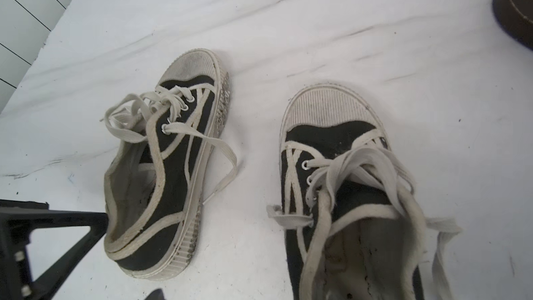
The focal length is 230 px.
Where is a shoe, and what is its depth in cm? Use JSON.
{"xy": [168, 123], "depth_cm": 23.6}
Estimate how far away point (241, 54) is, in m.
0.300
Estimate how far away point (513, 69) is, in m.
0.207
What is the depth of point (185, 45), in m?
0.339
